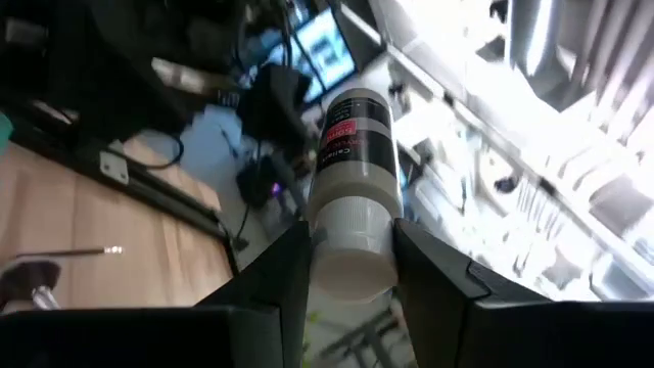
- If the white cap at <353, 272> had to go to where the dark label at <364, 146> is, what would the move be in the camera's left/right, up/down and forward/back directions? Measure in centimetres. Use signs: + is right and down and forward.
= [0.7, -3.9, 3.0]
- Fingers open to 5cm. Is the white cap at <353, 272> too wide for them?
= no
